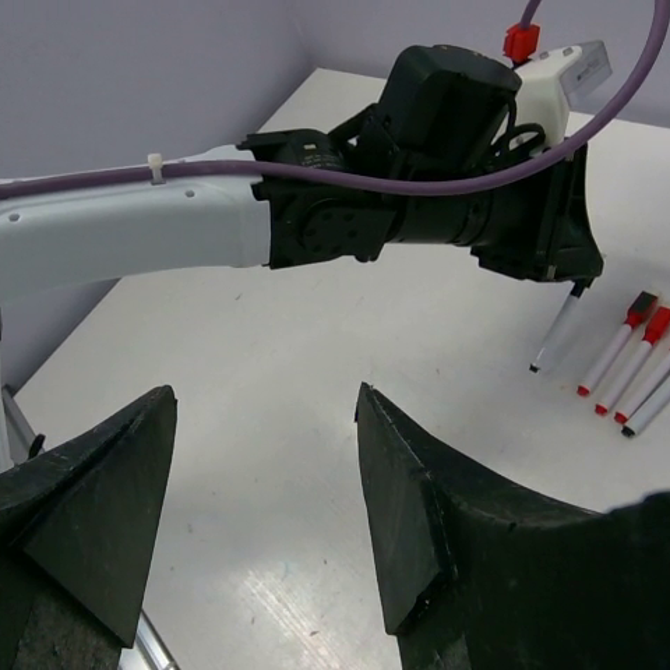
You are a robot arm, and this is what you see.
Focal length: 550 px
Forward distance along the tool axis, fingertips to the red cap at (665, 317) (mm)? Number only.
216
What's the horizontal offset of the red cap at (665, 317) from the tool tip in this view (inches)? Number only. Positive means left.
-12.4
